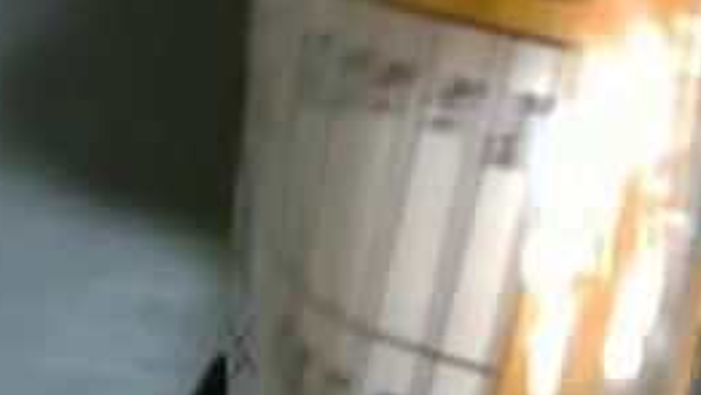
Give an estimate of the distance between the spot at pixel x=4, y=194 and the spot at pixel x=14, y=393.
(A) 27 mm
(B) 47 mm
A
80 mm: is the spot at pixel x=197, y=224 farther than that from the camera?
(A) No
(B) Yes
B
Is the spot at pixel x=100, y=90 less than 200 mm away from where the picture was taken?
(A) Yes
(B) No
A
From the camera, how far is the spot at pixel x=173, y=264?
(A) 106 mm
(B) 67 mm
A
